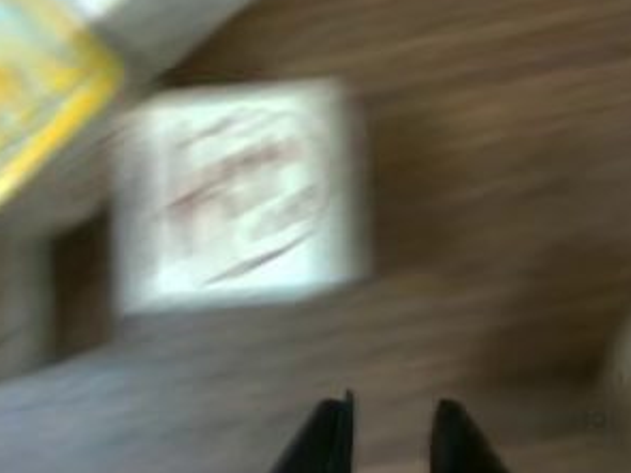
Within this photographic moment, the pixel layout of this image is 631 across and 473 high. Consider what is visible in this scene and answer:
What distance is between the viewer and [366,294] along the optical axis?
130 mm

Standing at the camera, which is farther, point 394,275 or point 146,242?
point 394,275

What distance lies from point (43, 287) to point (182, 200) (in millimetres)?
48

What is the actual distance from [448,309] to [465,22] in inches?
2.15

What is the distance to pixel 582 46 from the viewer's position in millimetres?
125

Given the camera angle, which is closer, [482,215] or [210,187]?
[210,187]

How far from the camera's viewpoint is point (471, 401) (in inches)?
4.99

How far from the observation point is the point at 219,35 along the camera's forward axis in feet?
0.445

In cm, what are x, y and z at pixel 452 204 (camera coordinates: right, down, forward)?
(2.6, -0.6, 12.8)

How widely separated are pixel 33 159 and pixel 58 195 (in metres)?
0.013

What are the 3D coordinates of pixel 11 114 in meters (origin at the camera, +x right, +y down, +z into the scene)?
(-0.046, -0.019, 0.110)

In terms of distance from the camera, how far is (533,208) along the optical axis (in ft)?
0.412

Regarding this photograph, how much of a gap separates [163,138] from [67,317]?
5.2 cm

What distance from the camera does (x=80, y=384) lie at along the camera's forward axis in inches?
5.48

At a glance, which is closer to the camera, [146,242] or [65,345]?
[146,242]

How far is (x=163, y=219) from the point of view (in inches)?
4.15

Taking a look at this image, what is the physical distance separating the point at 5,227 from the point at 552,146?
9.6cm

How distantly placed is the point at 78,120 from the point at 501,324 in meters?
0.079

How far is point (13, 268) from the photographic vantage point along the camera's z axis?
128mm

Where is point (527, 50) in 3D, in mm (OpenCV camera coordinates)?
(40, -35, 127)

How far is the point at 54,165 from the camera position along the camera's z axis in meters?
0.112
